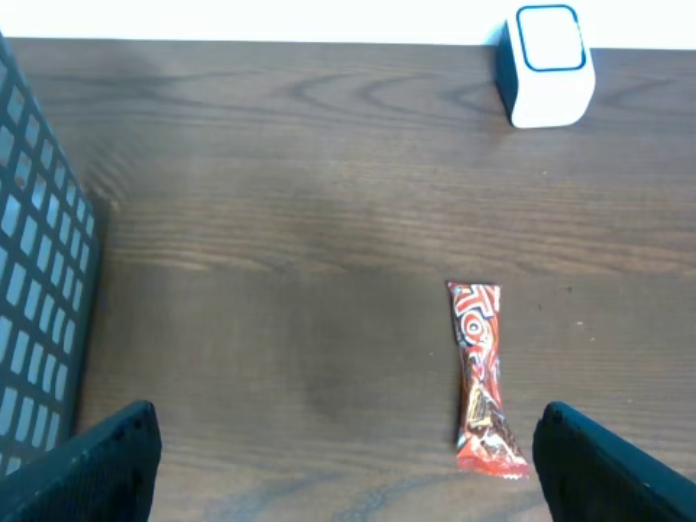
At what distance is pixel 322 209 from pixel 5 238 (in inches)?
11.14

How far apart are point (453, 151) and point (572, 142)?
14.3 centimetres

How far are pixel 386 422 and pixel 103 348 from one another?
260 mm

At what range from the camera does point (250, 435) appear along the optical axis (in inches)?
15.28

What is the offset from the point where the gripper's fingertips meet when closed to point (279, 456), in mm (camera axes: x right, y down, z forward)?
(-54, 125, 286)

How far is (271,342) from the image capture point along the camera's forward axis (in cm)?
42.7

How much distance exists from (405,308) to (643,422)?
0.732 feet

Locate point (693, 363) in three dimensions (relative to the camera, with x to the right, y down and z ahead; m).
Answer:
(0.313, 0.093, 0.424)

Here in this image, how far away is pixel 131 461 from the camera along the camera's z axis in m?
0.084

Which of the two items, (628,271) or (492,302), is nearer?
(492,302)

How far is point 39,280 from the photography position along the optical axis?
1.092ft

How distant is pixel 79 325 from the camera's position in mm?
398

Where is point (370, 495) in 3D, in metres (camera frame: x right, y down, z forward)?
(0.018, 0.184, 0.368)

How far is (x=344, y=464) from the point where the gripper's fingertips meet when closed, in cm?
31.2

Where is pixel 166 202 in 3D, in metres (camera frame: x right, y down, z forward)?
(-0.194, -0.062, 0.499)

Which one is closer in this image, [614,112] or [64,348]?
[64,348]

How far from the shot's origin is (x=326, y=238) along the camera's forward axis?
48.1cm

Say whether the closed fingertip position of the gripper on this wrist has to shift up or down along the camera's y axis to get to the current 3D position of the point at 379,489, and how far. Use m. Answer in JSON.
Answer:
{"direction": "down", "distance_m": 0.146}

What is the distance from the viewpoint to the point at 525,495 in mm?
370

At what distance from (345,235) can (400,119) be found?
176 mm

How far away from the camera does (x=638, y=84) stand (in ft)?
1.972

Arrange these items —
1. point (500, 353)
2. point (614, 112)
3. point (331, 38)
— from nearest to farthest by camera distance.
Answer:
point (500, 353) → point (614, 112) → point (331, 38)

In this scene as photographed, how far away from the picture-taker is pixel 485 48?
630 mm

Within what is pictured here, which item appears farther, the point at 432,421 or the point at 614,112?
the point at 614,112

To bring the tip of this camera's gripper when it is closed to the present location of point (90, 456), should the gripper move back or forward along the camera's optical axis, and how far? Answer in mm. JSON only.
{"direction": "back", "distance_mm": 24}

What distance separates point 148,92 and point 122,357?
34.0cm

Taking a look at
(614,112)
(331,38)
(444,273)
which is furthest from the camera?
(331,38)
